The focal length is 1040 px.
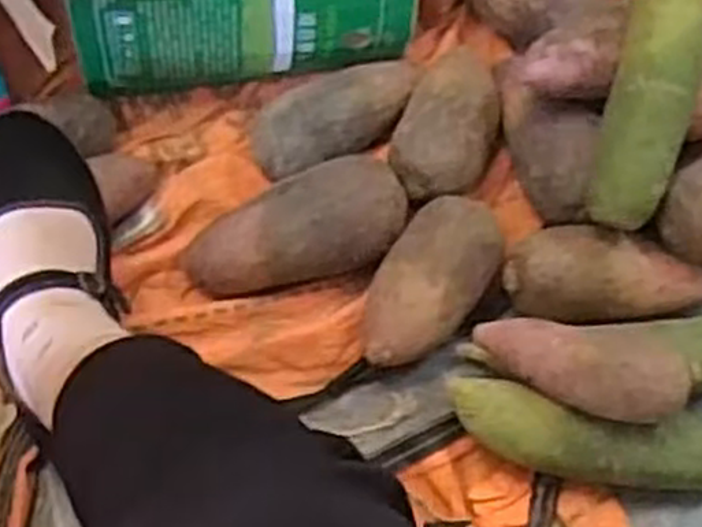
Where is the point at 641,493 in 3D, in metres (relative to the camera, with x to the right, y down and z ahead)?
(0.208, 0.164, 0.747)

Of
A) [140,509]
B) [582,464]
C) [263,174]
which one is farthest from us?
[263,174]

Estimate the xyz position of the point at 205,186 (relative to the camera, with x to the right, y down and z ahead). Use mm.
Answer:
(-114, -60, 814)

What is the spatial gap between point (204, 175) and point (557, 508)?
363 mm

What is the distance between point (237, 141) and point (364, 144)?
104 millimetres

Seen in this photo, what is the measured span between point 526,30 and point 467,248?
0.229 metres

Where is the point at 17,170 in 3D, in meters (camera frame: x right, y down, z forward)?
(-0.226, -0.063, 0.700)

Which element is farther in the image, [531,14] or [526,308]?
[531,14]

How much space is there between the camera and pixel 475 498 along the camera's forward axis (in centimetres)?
72.5

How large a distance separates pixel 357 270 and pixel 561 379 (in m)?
0.185

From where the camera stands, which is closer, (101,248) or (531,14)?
(101,248)

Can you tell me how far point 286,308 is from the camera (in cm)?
77.7

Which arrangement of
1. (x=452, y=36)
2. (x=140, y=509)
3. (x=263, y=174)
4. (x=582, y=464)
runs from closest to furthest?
(x=140, y=509), (x=582, y=464), (x=263, y=174), (x=452, y=36)

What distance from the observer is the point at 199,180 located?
81.0cm

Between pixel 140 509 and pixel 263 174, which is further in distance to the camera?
pixel 263 174

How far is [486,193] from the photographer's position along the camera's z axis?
820 mm

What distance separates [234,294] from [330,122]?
0.517 ft

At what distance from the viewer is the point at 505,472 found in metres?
0.739

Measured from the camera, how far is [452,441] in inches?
28.77

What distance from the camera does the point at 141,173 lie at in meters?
0.814

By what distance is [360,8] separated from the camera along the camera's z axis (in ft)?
2.605

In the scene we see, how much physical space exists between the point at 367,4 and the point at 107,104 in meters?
0.230

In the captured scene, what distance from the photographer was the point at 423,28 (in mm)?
917
